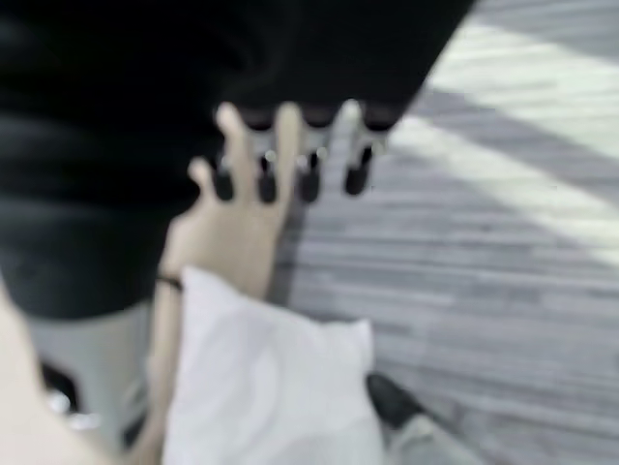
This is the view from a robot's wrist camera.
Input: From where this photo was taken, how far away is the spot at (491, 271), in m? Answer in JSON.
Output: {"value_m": 0.587}
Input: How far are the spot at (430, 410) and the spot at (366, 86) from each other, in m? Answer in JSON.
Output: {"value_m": 0.574}
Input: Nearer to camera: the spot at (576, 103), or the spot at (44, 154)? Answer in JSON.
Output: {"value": "spot at (44, 154)"}
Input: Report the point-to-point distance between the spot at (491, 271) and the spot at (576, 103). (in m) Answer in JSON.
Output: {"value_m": 0.467}
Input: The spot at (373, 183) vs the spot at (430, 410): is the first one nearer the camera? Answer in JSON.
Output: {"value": false}
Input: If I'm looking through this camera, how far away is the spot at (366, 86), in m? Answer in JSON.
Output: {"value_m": 0.080}
